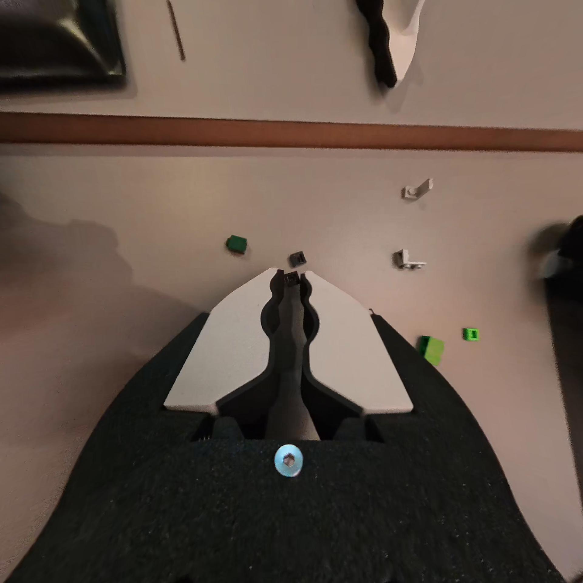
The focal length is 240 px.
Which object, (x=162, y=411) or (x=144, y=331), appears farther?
(x=144, y=331)

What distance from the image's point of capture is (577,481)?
161 mm

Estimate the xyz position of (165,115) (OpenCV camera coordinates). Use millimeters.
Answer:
(-70, -97, 135)

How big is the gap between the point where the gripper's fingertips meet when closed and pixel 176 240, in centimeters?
7.3

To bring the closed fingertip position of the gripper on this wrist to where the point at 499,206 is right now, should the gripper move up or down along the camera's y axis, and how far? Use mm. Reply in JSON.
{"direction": "up", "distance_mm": 52}

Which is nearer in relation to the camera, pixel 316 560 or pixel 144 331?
pixel 316 560

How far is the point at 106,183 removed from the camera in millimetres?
146

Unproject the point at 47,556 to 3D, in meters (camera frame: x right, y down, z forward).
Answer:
(-0.041, 0.044, 0.041)

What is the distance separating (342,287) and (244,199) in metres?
0.084

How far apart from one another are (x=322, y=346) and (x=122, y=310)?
121mm

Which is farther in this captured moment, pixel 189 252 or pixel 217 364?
pixel 189 252

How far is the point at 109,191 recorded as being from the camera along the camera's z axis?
0.146 m

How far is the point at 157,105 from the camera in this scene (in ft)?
0.444

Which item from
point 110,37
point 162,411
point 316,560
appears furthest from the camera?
point 110,37

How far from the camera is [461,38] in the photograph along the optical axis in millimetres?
168

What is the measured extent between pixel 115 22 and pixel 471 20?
22.7 cm

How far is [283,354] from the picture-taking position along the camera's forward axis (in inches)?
5.81

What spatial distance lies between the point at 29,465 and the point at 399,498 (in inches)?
7.09

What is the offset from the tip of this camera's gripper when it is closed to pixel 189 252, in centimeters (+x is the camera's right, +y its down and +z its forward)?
(-6.2, -1.4, 0.4)

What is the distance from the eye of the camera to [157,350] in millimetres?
139

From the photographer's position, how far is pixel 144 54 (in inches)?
5.43

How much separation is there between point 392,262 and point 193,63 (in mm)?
168

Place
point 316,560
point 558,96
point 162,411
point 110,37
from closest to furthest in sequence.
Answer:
point 316,560 < point 162,411 < point 110,37 < point 558,96

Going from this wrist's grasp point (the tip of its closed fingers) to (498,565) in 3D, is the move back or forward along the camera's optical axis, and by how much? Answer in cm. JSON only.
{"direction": "back", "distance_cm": 10.6}

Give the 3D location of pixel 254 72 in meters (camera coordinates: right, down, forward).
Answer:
(-0.022, -0.130, 0.145)

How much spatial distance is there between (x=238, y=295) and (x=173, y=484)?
0.068 metres

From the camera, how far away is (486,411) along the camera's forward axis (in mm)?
160
